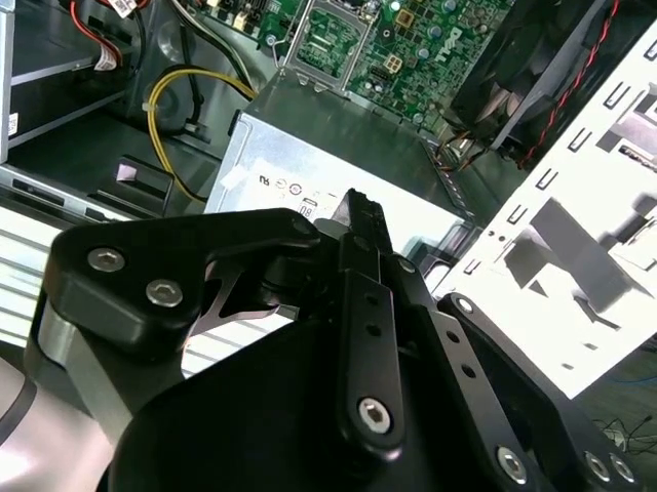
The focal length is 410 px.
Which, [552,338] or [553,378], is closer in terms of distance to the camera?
[552,338]

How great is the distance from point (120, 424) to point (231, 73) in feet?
1.039

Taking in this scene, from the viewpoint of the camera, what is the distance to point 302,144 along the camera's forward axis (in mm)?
207

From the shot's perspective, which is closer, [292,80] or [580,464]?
[580,464]

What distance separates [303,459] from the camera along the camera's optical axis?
0.061 m

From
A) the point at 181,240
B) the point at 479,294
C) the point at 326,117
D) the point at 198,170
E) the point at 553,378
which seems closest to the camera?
the point at 181,240

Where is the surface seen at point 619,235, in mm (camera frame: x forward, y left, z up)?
(398, -289, 8)

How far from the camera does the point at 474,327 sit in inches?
4.19

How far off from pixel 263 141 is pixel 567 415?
17.3 centimetres

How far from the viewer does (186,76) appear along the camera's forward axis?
1.094 feet

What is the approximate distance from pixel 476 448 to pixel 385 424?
0.015 m

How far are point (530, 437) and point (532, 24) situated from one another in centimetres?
22.5

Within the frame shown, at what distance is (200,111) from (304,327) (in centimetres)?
31.0

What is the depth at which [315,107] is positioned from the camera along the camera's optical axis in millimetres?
271

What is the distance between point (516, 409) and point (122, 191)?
0.218 metres

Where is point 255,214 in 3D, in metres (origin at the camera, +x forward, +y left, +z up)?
(0.111, 0.020, 0.008)

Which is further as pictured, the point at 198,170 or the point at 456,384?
the point at 198,170

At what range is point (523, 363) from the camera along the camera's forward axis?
9.7 centimetres

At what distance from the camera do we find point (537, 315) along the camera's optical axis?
46.7cm

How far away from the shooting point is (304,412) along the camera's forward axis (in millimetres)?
69

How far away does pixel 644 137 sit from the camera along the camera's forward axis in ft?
1.138

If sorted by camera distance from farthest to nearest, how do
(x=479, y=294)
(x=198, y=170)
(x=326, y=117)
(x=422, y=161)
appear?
(x=479, y=294)
(x=198, y=170)
(x=422, y=161)
(x=326, y=117)

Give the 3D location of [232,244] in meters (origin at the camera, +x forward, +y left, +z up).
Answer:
(0.097, 0.023, 0.000)
